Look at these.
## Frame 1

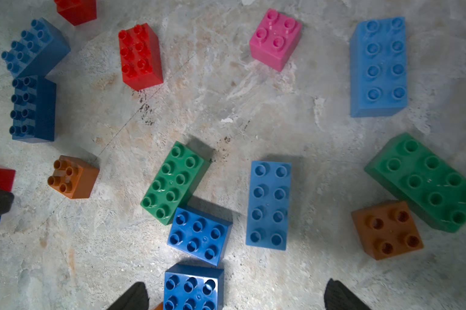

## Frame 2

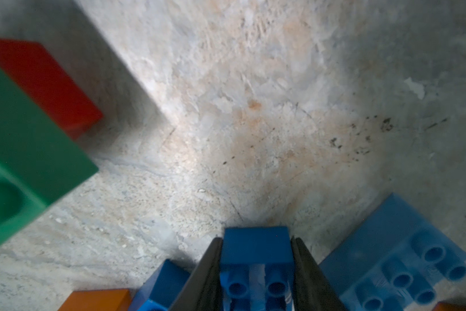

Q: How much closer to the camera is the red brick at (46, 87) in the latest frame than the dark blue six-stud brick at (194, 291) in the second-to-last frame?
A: 10.4 cm
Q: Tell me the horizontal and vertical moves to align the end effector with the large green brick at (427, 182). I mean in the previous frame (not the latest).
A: 13.7 cm to the right, 2.1 cm up
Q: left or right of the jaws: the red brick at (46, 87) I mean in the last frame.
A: left
